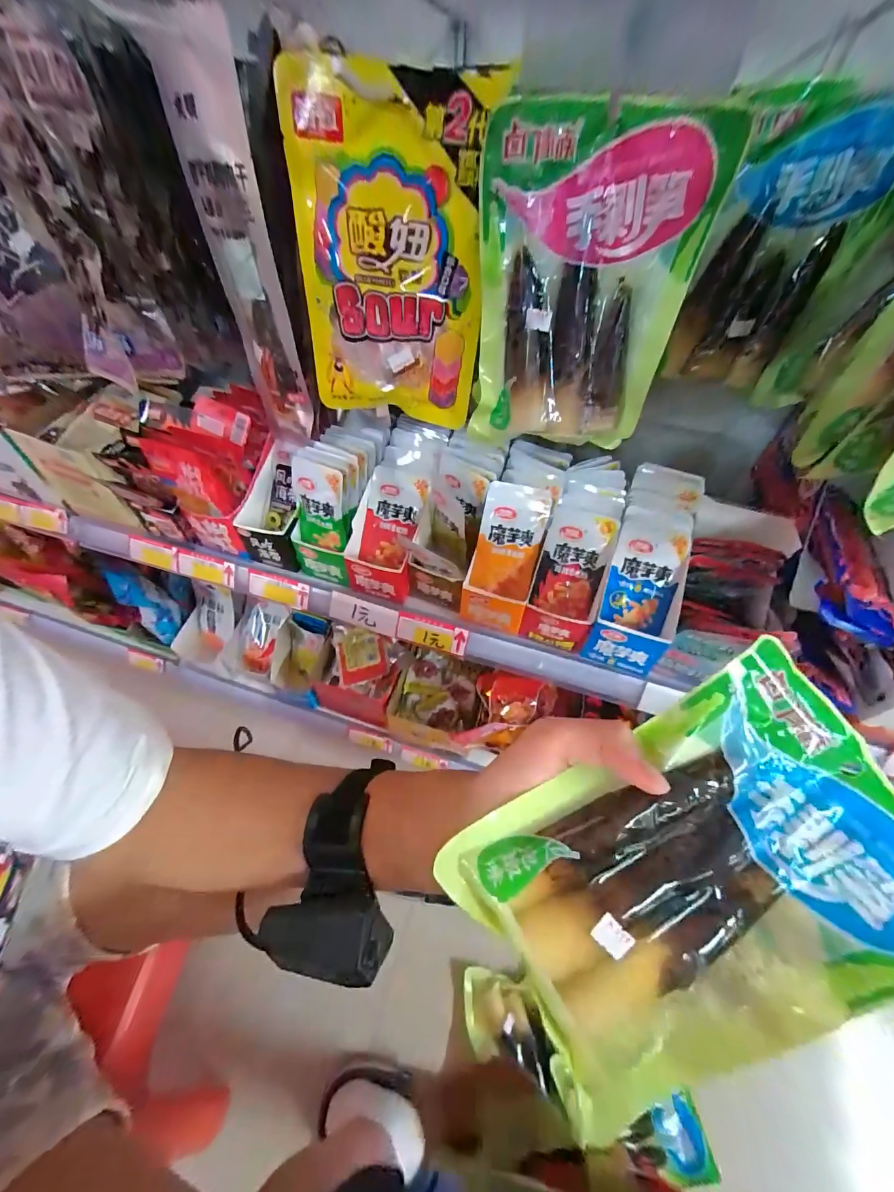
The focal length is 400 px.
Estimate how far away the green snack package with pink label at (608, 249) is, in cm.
29.4
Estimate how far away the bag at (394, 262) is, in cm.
31.9
